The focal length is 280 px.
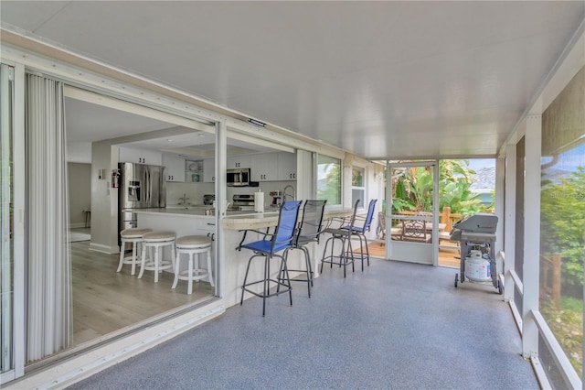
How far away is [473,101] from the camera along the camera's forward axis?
2301 mm

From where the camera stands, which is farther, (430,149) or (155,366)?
(430,149)

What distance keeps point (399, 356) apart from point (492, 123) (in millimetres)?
2490

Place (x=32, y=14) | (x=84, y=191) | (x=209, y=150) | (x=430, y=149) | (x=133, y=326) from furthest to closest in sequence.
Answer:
1. (x=84, y=191)
2. (x=209, y=150)
3. (x=430, y=149)
4. (x=133, y=326)
5. (x=32, y=14)

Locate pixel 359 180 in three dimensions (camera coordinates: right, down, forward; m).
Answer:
(1.67, -0.35, 7.08)

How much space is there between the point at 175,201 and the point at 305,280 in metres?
4.70

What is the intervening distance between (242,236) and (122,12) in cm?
261

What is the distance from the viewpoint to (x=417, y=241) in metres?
5.77

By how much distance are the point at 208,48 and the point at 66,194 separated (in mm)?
1486

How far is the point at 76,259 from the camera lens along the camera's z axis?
5.07 meters

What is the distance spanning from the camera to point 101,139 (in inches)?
221

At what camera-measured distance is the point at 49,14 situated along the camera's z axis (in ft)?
4.16

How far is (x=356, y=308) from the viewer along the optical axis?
329cm

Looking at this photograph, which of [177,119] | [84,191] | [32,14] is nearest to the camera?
[32,14]

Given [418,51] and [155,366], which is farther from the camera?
[155,366]

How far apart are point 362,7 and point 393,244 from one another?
5462 mm

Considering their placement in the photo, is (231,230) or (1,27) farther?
(231,230)

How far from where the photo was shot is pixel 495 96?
2170mm

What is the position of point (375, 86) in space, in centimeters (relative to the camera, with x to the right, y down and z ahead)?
(59, -78, 204)

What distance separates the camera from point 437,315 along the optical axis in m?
3.14

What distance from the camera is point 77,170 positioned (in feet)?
31.0

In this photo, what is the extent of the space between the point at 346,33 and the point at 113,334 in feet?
8.81

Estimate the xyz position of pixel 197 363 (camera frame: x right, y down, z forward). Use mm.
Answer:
(-727, 1295, 2184)
